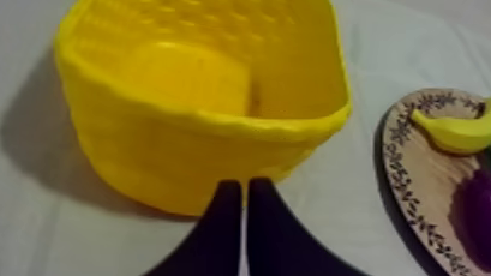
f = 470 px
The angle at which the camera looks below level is 43 degrees.
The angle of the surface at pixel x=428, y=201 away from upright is 83 degrees.
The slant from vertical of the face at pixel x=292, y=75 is 15 degrees.
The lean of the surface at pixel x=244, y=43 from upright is 13 degrees.
